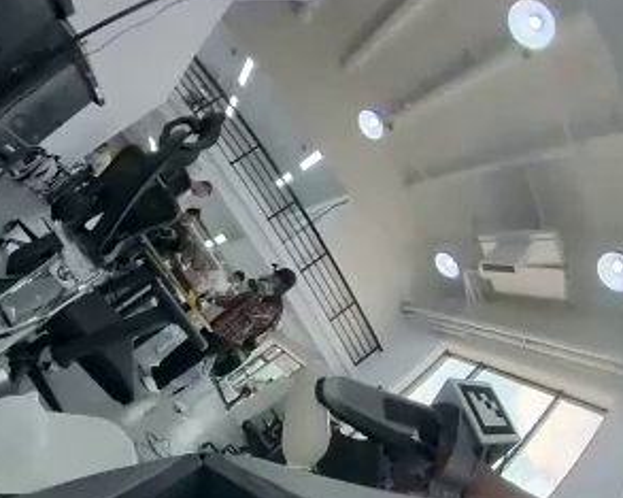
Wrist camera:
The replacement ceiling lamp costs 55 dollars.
[request] Tell me how far into the scene the point at (147, 371) sits, measured from the camera. Give it in m. No need to be exact. Answer in a sentence.
[reply] The point at (147, 371) sits about 2.4m away.
[request] Give me the depth of the point at pixel (58, 447). Give it in m. No need to be exact. Tell me briefly.
[reply] Approximately 0.2m.
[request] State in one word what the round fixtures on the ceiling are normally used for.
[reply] Lighting
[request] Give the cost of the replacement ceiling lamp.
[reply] 55 dollars
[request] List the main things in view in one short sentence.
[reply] There are people, tables, chairs, dark equipment, round ceiling lights, a window and a block with a black-and-white marker.
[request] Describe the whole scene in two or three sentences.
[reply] The photo shows a cluttered indoor workspace with a high pale ceiling, seen from a strongly tilted camera. People are gathered around work tables, with chairs and dark equipment nearby. Round lights hang overhead, and there is a large window at the lower right.
